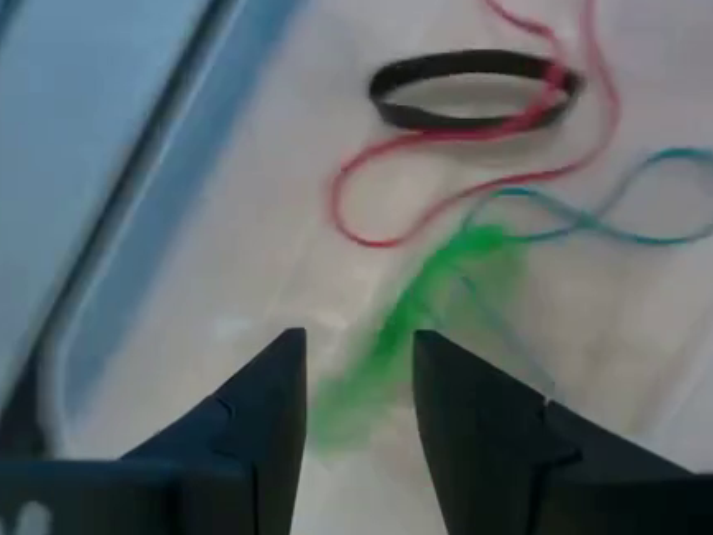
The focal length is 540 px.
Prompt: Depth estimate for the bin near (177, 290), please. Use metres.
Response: about 0.180 metres

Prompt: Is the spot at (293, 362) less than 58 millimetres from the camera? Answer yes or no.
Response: no

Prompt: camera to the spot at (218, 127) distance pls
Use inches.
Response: about 7.1 inches

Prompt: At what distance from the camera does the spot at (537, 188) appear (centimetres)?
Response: about 16.1 centimetres

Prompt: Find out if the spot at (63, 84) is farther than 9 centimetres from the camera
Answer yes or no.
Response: yes

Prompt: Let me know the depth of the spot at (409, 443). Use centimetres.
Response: about 16.3 centimetres

